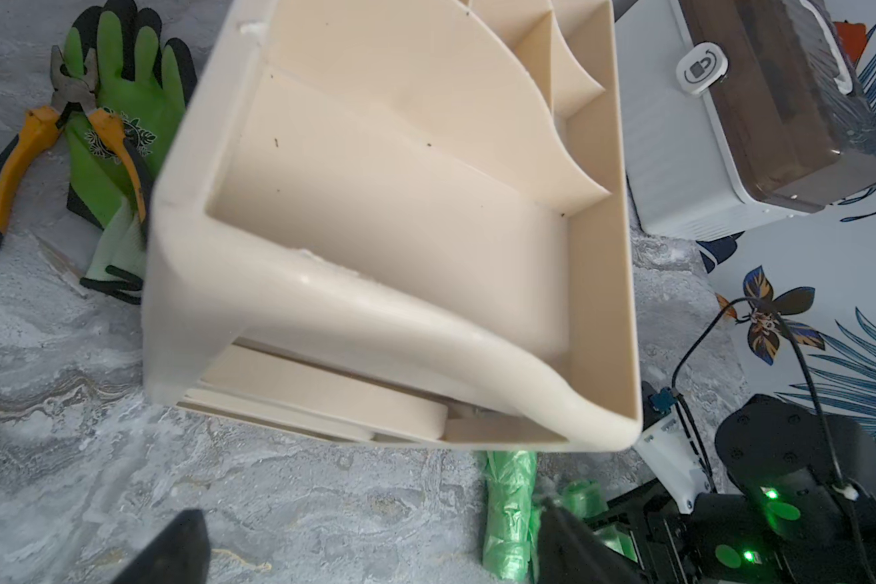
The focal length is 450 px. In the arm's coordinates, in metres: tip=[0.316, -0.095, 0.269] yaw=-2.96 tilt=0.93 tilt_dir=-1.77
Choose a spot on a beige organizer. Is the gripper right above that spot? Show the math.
Beige organizer: pixel (389, 291)
Going straight down, the gripper lands at: (210, 486)
Gap right in the picture ≈ -0.009 m (as if seen from straight overhead; perspective puts the point's pixel right of the landing spot)
Gap up in the picture ≈ 0.042 m
Picture right, in the arm's axes = (cos(yaw), sin(yaw)) = (cos(-2.96), sin(-2.96)) = (-0.984, -0.181)
Picture up, in the arm's axes = (-sin(yaw), cos(yaw)) = (0.181, -0.984)
Move = gap right × picture right + gap up × picture up = -0.009 × (-0.984, -0.181) + 0.042 × (0.181, -0.984) = (0.016, -0.040) m
New position = tip + move = (0.316, -0.095) + (0.016, -0.040) = (0.332, -0.135) m
Distance to move = √(0.016² + (-0.040)²) = 0.043 m
Lined up (within 0.02 m)? 0.043 ≥ 0.02, so no
